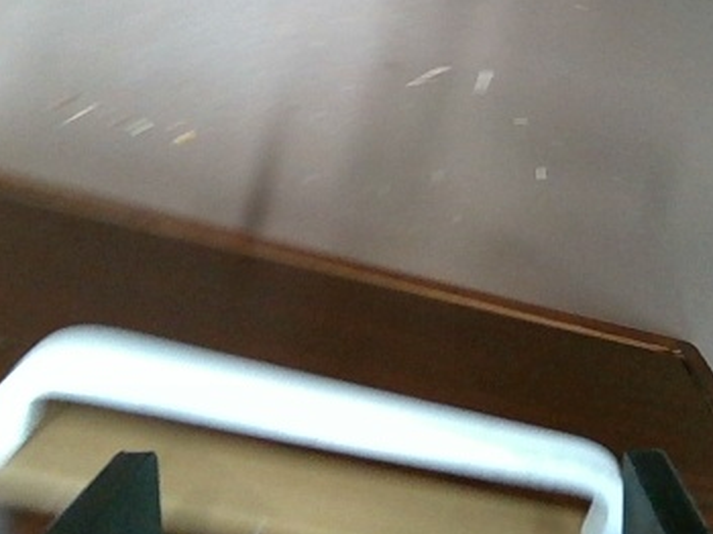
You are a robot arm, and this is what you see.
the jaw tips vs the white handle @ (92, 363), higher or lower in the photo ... lower
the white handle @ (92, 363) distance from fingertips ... 81 millimeters
